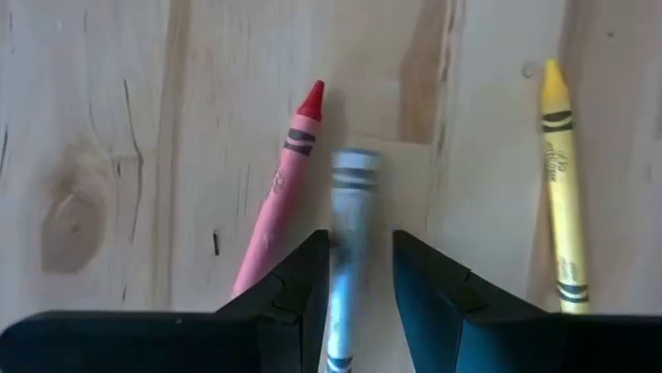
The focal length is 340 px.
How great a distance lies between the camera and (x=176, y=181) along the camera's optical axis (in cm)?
10.5

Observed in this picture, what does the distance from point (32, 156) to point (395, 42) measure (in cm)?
11.8

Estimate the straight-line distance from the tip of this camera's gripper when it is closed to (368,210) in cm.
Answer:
1.2

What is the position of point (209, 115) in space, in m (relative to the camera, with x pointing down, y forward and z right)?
(-0.023, 0.105, -0.039)

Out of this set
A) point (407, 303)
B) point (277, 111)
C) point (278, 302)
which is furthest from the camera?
point (277, 111)

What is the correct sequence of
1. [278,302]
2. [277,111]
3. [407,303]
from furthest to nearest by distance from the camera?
[277,111], [407,303], [278,302]

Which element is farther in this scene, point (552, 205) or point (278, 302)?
point (552, 205)

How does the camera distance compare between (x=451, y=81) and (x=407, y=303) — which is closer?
(x=407, y=303)

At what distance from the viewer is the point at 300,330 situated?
5.4 cm

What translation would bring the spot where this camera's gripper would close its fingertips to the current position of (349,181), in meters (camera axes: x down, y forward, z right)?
(-0.021, -0.002, -0.005)

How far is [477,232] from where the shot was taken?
11.9 centimetres

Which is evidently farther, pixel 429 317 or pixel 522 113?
pixel 522 113

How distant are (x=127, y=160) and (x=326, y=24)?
0.08 m

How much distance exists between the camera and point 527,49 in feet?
0.39

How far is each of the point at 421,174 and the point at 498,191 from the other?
0.097 ft

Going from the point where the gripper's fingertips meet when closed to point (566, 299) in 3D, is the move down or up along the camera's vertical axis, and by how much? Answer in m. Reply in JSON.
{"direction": "down", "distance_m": 0.022}

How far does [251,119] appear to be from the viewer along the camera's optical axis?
0.11m

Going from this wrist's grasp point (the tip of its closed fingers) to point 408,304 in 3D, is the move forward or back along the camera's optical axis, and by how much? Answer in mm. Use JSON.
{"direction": "back", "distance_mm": 23}

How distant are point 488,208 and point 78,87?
139 mm

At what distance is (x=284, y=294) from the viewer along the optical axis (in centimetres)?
6.4

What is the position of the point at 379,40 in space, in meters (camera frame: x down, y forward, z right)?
(-0.049, 0.110, 0.015)

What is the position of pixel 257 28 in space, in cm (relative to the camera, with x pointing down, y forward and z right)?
(-5.1, 10.5, -2.4)

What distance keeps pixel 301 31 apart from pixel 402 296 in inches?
3.39

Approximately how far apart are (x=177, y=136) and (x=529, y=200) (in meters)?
0.12

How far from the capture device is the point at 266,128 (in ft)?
0.35

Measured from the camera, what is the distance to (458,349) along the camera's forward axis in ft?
0.20

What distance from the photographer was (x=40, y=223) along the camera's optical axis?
0.329 feet
